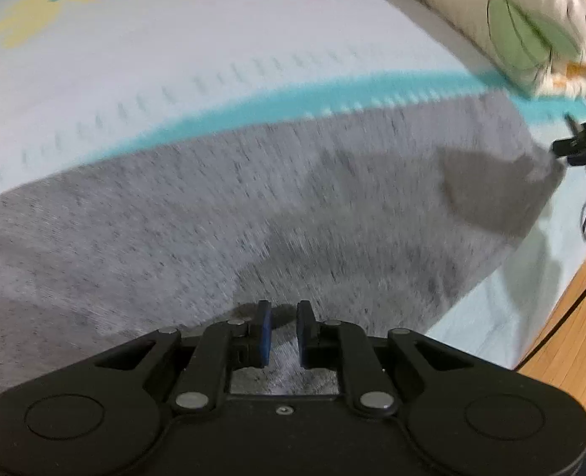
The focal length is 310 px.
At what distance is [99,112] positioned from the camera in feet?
0.64

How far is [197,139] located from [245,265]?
0.09 metres

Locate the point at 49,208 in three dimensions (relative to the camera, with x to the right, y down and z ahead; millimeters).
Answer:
(-152, -19, 155)

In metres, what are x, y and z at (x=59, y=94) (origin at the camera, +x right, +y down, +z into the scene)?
(-0.201, -0.125, 0.197)

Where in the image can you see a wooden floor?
[569,331]

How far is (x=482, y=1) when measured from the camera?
32.5cm

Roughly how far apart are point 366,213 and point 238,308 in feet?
0.33

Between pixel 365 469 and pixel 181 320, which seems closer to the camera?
pixel 365 469

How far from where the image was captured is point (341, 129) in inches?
8.80

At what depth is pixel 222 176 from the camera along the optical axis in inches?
7.37

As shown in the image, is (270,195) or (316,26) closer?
(270,195)

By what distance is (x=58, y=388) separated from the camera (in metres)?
0.05

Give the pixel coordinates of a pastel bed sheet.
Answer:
[157, 54]

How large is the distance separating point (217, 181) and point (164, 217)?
0.04 metres

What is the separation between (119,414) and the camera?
1.97 inches

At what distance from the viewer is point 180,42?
247 millimetres

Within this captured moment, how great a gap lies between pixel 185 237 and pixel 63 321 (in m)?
0.09

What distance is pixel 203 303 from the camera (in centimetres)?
15.9

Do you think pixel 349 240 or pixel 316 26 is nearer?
pixel 349 240
